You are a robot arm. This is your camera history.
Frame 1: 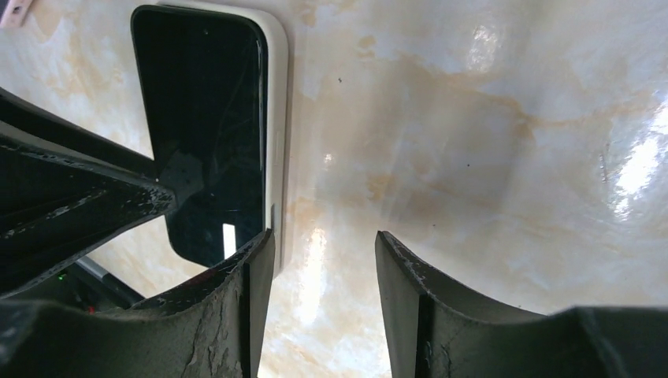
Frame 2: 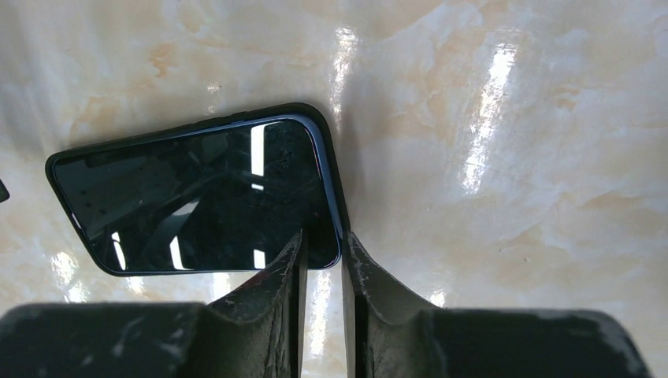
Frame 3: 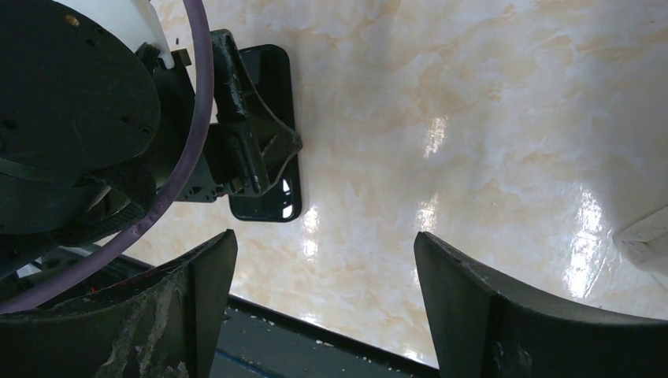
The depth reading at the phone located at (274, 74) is 282 mm.
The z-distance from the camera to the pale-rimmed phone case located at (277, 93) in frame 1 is 152 mm.
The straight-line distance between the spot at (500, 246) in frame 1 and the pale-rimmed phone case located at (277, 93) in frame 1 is 113 mm.
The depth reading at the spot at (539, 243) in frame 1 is 127 mm.
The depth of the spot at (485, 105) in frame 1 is 118 mm.
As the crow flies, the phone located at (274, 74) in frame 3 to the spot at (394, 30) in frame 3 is 102 mm.
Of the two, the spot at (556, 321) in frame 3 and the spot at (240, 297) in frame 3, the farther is the spot at (240, 297) in frame 3.
